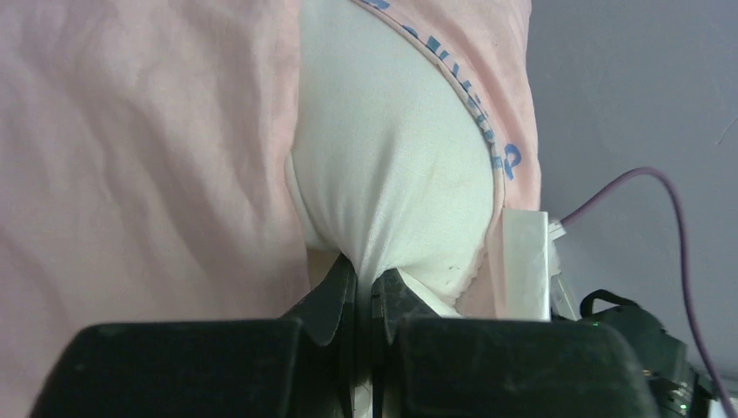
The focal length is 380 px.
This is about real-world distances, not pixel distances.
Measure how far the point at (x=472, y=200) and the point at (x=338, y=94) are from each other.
Somewhere around 6.6 centimeters.
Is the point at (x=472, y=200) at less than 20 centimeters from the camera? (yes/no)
Yes.
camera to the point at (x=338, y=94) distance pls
The point at (x=338, y=94) sits about 12.6 centimeters away.
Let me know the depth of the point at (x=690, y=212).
About 55.9 centimeters from the camera.
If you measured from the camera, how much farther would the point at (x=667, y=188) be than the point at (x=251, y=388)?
Around 53.3 centimeters, I think.
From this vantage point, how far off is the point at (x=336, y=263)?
Close to 12.3 centimeters.
